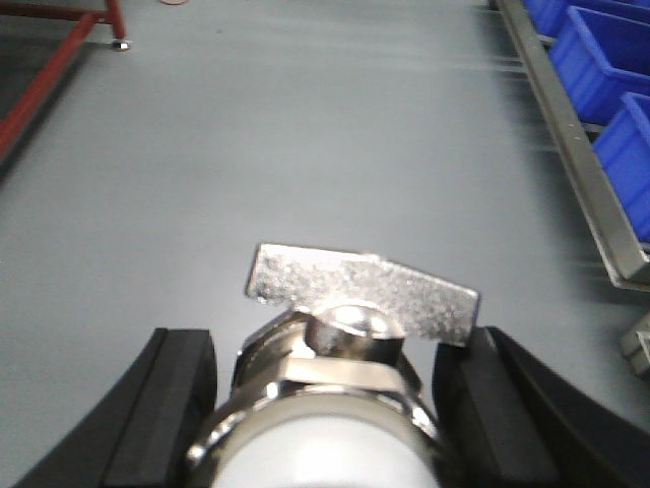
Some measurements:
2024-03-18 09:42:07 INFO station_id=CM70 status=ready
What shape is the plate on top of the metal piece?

It is a flat, roughly rectangular strip.

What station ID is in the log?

CM70

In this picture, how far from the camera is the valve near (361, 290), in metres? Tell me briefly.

Somewhere near 0.11 meters.

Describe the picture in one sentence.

A shiny metal piece with a flat plate on top sits between black gripper fingers above a smooth grey floor, with blue bins on the right and a red frame at the upper left.

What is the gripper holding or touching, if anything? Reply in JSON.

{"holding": "shiny metal piece with a flat plate on top"}

